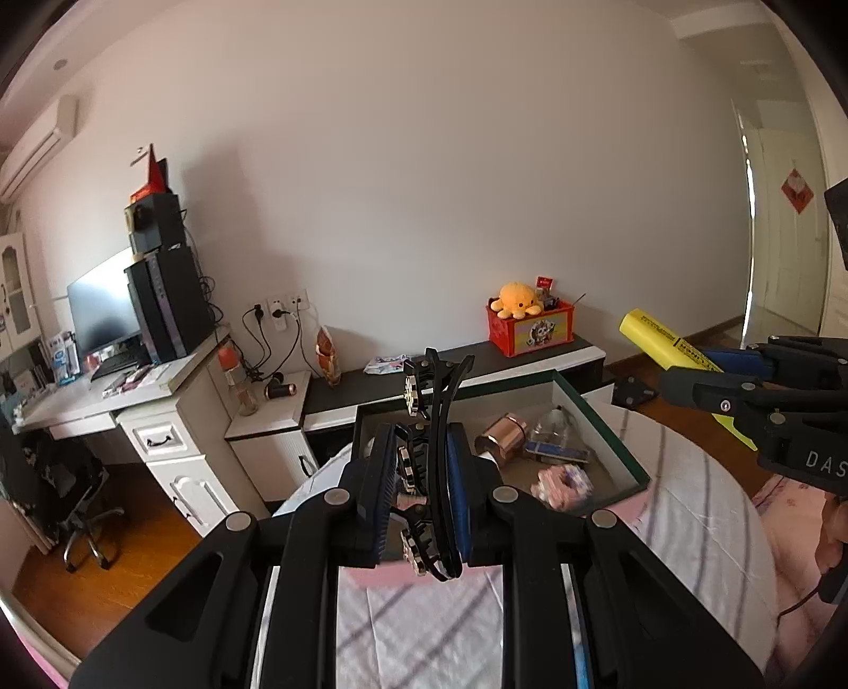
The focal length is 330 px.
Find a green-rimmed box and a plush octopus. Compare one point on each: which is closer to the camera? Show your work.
Green-rimmed box: pixel (616, 475), depth ≈ 28.0 cm
Plush octopus: pixel (517, 302), depth ≈ 120.6 cm
Depths: 28.0 < 120.6
Closer: green-rimmed box
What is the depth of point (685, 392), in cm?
10.8
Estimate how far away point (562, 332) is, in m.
1.268
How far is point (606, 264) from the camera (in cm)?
142.6
